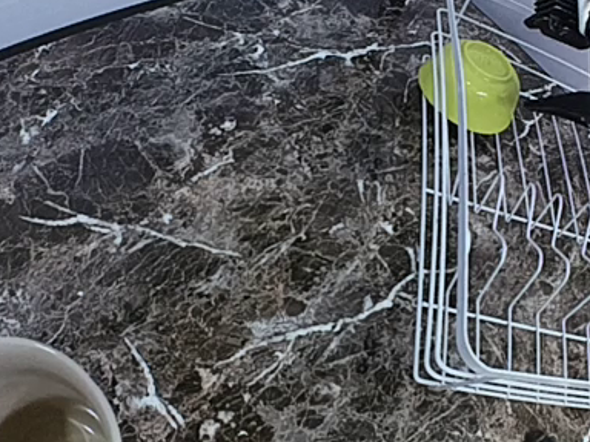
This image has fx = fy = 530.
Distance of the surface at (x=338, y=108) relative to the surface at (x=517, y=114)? Approximately 234 mm.
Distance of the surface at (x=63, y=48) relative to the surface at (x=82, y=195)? Approximately 168 mm.
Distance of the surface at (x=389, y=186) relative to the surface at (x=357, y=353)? Approximately 161 mm.
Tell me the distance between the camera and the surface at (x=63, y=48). Approximately 450 mm.
